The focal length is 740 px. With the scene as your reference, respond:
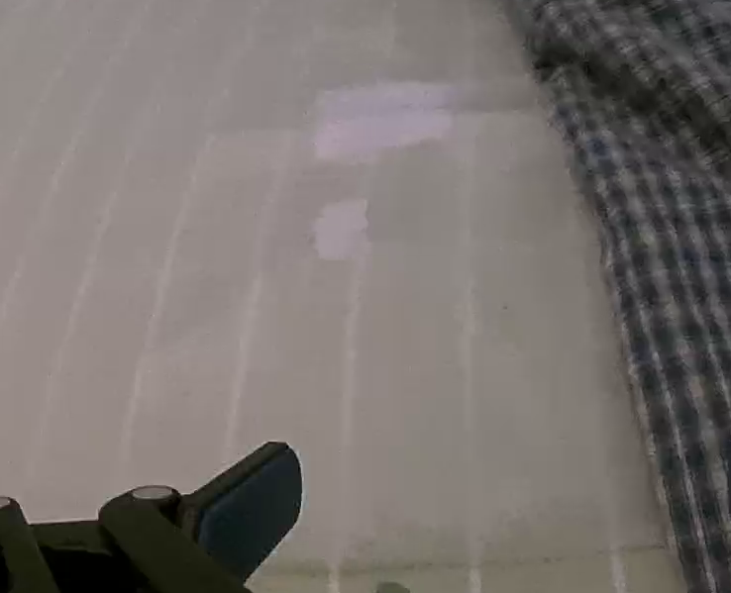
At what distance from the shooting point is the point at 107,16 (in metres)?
0.406

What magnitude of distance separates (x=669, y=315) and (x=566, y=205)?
63mm

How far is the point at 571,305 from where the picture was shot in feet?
0.779

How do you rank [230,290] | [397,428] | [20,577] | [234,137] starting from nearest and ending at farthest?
1. [20,577]
2. [397,428]
3. [230,290]
4. [234,137]

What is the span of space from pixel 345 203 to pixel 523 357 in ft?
0.310

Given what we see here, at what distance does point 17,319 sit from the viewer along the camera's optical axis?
0.272 metres

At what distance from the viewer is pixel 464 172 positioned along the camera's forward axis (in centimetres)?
28.2

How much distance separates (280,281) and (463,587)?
0.124m

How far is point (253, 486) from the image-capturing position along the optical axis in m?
0.121

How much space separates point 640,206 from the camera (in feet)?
0.802

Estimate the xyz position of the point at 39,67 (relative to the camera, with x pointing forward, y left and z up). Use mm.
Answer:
(387, 195, 128)

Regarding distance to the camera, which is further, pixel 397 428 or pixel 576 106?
pixel 576 106

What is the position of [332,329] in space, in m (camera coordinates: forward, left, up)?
(0.247, 0.011, -0.011)

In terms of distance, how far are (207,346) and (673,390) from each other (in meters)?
0.153

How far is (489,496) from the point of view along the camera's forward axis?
0.671ft

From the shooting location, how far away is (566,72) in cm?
28.7

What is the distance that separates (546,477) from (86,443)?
0.490ft

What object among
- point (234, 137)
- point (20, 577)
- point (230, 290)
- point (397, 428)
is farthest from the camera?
point (234, 137)

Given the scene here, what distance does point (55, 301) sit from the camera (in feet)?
0.902

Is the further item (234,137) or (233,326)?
(234,137)

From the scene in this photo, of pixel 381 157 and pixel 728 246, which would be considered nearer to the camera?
pixel 728 246

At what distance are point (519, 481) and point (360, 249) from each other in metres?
0.103

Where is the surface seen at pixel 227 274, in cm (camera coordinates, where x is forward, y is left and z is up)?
(26.8, 5.1, 0.8)
